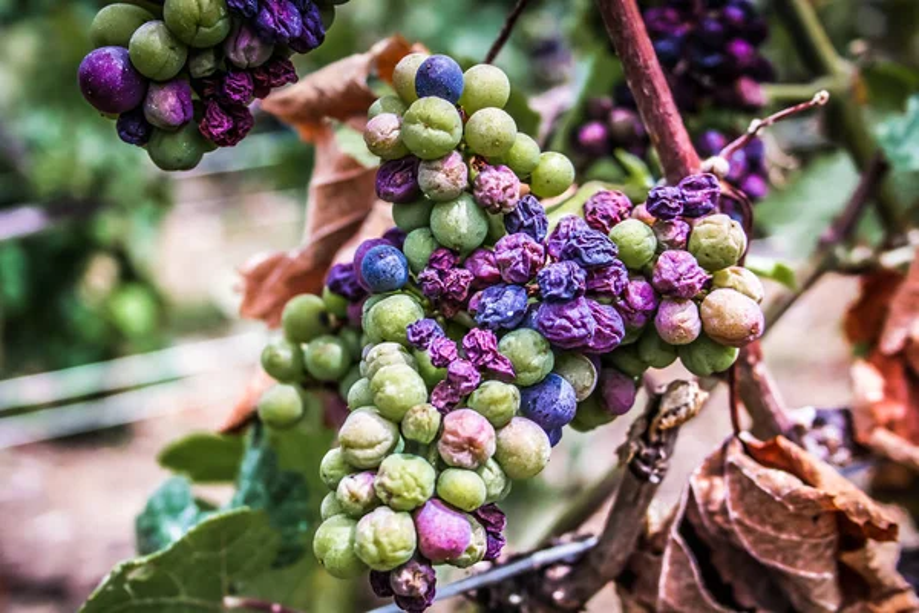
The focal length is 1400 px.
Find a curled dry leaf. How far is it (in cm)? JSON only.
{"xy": [330, 178], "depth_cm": 33.6}
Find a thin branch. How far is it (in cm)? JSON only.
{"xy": [832, 238], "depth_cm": 36.6}
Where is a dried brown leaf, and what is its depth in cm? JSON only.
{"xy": [323, 233], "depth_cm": 33.5}
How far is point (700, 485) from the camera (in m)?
0.301
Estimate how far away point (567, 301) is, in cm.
24.4
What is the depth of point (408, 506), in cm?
23.3
